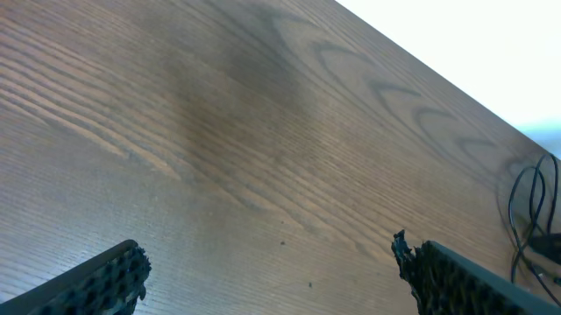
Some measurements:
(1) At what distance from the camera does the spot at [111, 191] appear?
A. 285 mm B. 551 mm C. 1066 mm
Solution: A
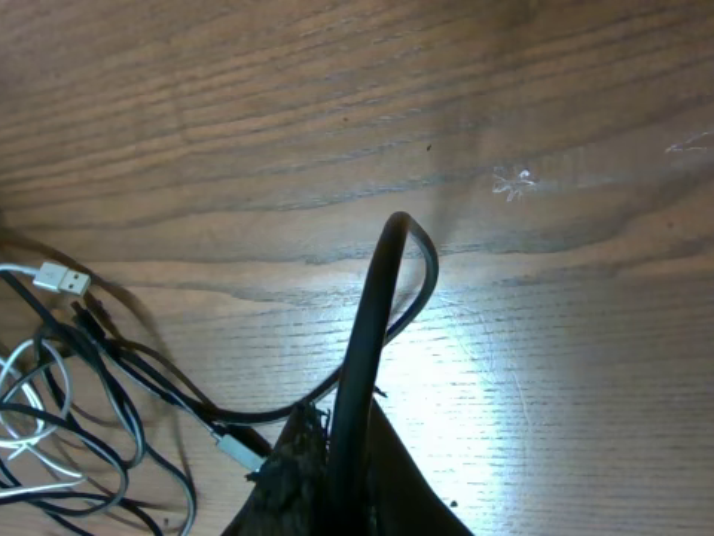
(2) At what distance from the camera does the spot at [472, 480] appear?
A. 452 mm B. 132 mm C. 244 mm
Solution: C
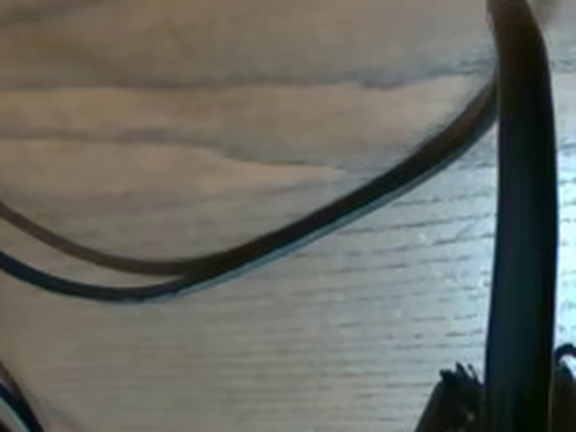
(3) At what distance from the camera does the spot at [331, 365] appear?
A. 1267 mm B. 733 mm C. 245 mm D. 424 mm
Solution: C
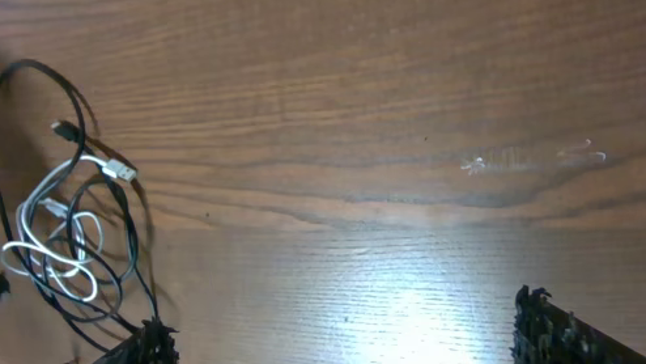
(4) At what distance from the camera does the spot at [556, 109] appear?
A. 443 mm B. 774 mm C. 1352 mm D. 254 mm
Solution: D
